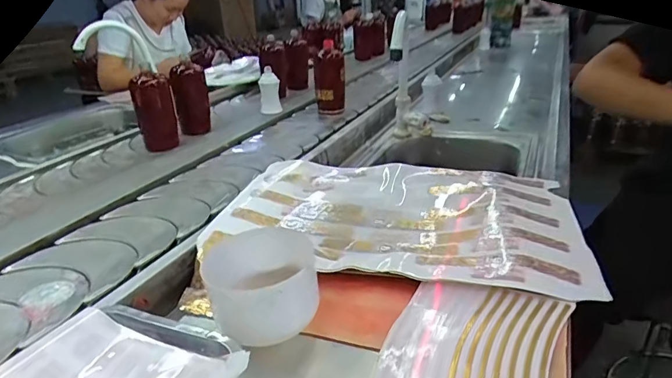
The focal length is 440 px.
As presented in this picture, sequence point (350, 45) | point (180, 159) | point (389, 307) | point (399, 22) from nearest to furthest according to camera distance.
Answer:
1. point (389, 307)
2. point (399, 22)
3. point (180, 159)
4. point (350, 45)

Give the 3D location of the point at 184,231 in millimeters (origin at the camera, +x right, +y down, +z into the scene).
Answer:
(-231, 65, 667)

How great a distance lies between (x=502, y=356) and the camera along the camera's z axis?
1.389 feet

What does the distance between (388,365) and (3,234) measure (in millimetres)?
637

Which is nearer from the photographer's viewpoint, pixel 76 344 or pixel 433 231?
pixel 76 344

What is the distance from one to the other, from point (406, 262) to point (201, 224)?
1.063ft

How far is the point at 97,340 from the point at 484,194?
1.848 ft

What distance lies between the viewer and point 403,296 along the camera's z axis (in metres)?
0.511

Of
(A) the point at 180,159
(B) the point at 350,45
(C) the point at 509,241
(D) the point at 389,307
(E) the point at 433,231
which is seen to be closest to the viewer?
(D) the point at 389,307

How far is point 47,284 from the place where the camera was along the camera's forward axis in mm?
566

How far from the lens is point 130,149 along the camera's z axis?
3.430 feet

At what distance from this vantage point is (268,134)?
111.6 centimetres

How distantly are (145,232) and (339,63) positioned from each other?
2.499 ft

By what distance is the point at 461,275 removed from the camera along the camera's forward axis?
519 millimetres

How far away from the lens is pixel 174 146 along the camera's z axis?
106.0 cm

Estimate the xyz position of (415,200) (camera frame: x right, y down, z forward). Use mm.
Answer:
(134, 20, 732)

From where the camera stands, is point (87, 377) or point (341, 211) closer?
point (87, 377)

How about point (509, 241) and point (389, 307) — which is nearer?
point (389, 307)

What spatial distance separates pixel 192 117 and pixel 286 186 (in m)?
0.486

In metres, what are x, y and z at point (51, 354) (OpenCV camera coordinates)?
(-0.264, 0.153, 0.406)

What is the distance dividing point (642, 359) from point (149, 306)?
1.337 m

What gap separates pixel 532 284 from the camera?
1.616ft

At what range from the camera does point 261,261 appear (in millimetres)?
519
